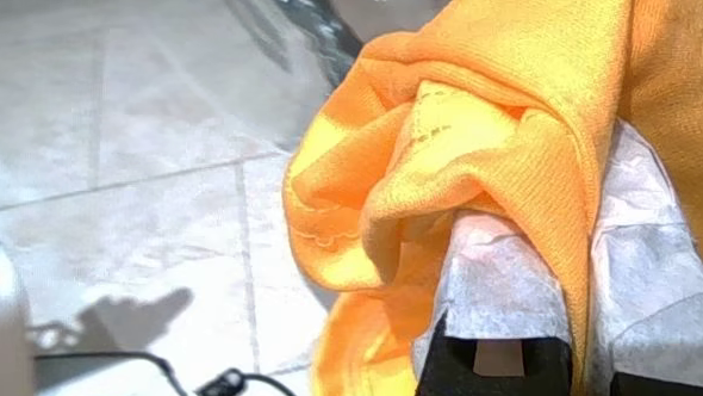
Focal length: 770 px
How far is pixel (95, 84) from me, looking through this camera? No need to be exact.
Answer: 55 in
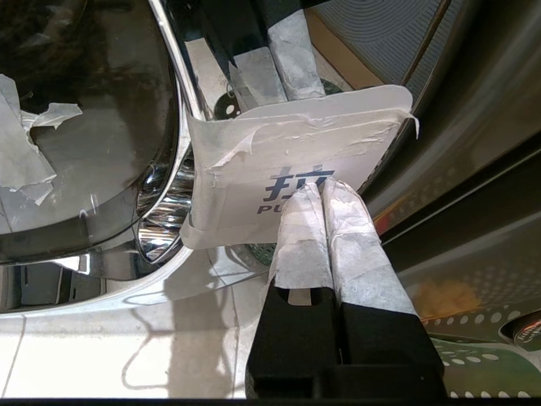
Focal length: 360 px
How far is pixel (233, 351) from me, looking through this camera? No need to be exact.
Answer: 26 in
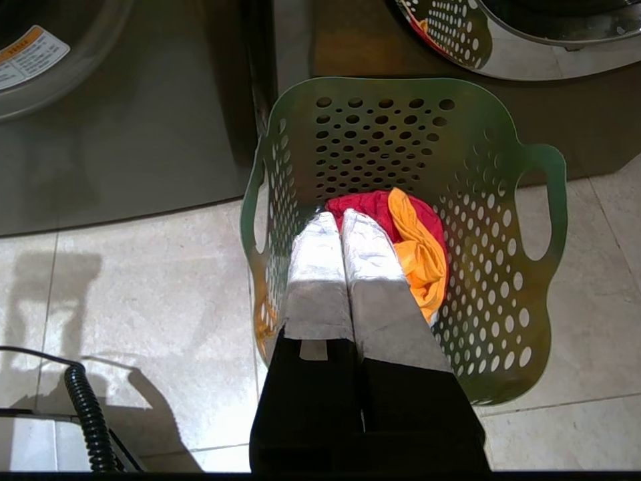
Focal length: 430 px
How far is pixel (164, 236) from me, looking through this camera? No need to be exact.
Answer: 31 in
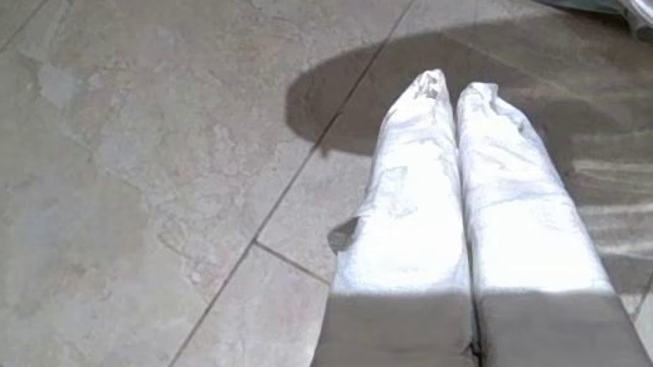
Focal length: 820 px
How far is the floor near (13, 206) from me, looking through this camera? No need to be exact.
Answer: 33 in
